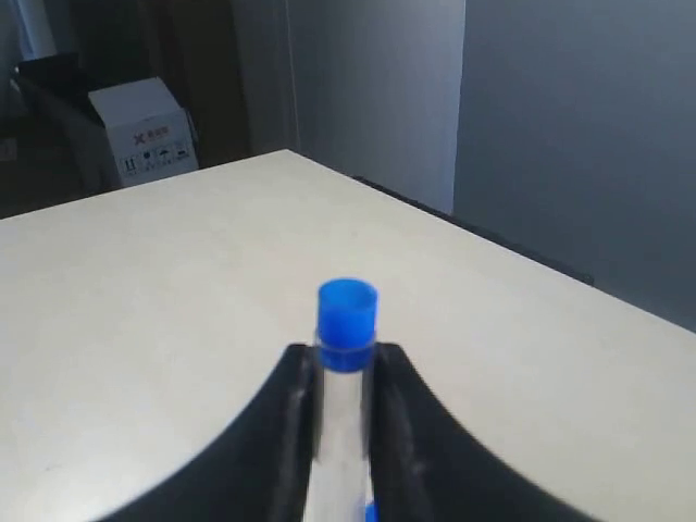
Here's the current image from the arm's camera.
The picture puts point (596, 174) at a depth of 0.79 m.
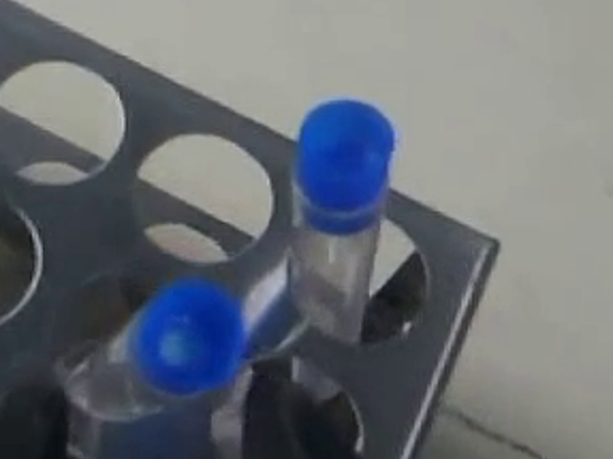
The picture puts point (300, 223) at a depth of 0.14 m.
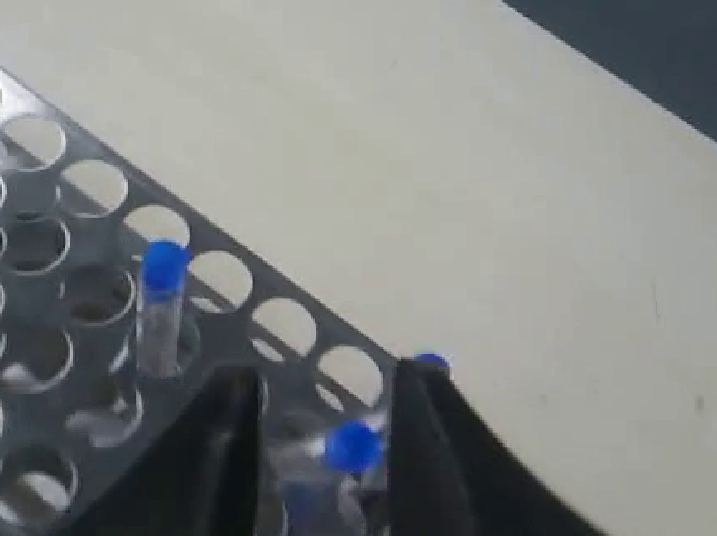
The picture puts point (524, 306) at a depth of 0.41 m.
